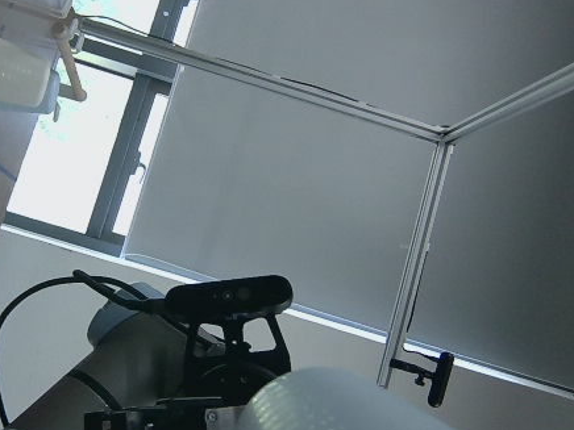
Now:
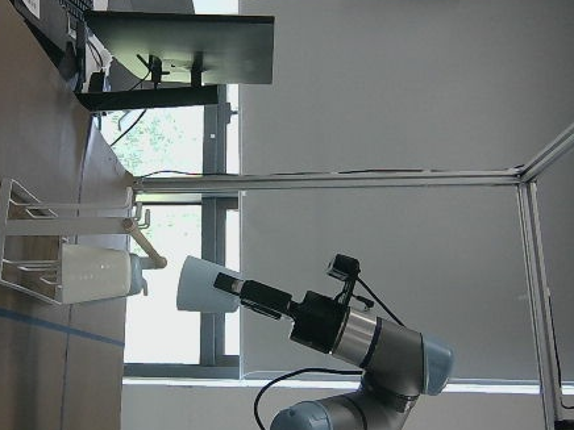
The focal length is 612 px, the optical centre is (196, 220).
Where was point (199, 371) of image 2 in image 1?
[81, 239]
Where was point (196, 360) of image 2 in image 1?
[83, 229]
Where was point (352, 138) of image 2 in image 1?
[299, 61]
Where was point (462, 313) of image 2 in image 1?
[342, 256]
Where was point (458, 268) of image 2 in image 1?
[352, 215]
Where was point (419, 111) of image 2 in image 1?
[370, 56]
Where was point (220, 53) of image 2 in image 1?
out of view
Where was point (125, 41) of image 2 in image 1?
out of view
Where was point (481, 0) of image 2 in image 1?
out of view
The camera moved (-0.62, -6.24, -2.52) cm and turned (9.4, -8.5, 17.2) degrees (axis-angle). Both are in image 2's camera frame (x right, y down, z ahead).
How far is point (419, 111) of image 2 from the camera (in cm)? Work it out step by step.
Match in image 1: (370, 56)
Lens distortion: small
Corrected for the turn = (370, 56) rotated by (-9.4, 8.5, -17.2) degrees = (420, 96)
Parallax in y = 96 - 111 = -15 px
Pixels from centre = 96 - 220 = -124 px
Depth = (focal length · move down - pixels from centre · move ahead) / parallax = (612 · (-6.24) - (-124) · (-2.52)) / (-15) = (-3818.88 - 312.48) / (-15) = -4131.36 / (-15) = 275.4 cm
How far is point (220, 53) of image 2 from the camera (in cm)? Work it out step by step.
Match in image 1: out of view, so can't triangulate
Depth ≈ 116.3 cm
